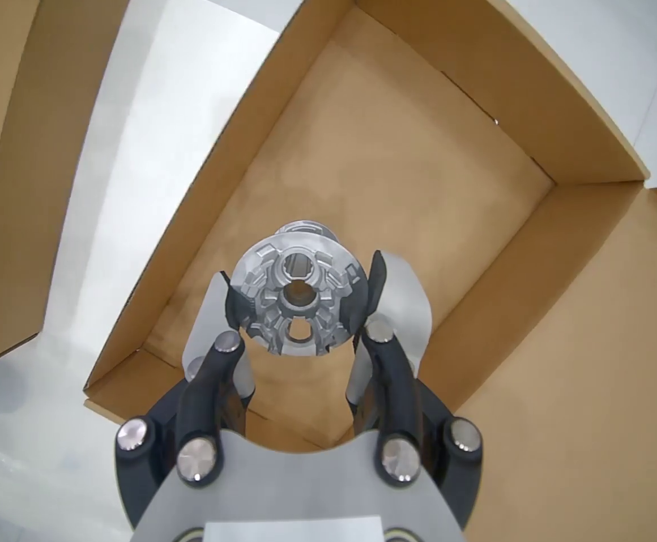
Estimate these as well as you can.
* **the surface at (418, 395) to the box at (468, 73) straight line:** 19.4 cm
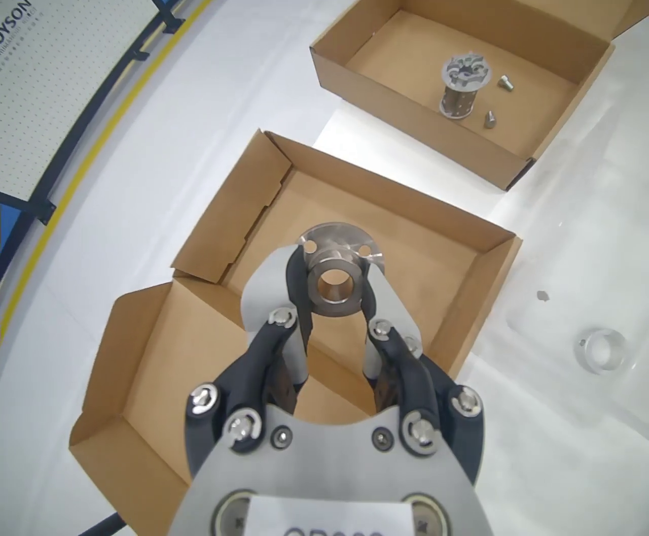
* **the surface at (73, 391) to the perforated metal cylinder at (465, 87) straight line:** 171.1 cm
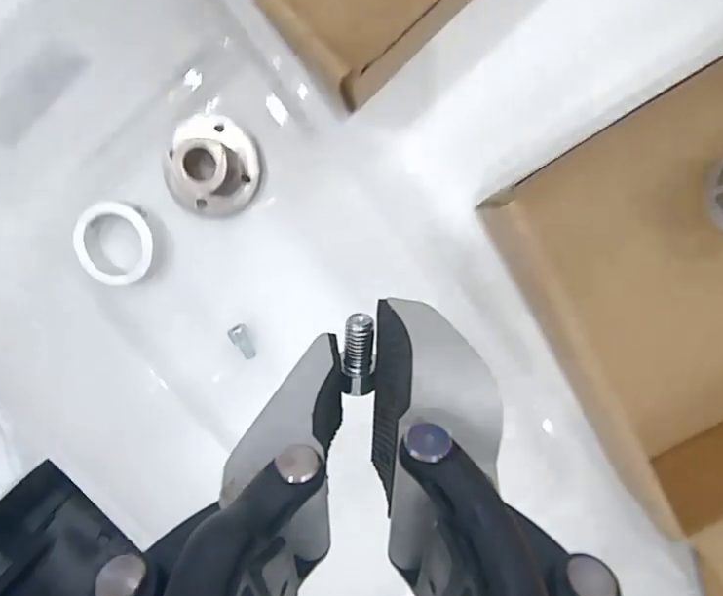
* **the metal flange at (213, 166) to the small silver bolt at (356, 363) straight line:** 19.3 cm
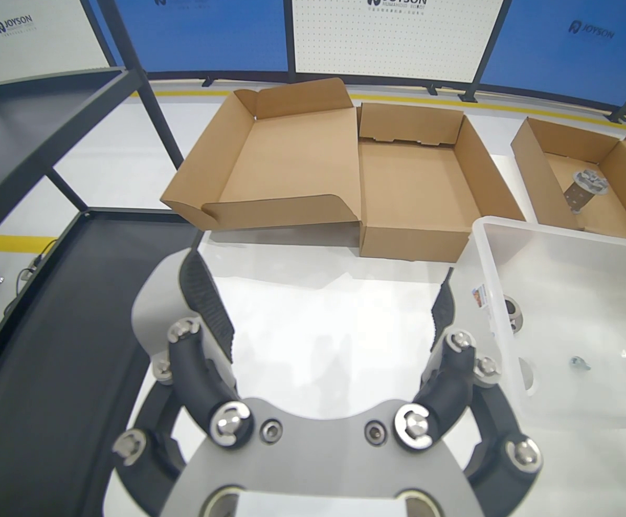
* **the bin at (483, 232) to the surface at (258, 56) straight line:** 213.3 cm
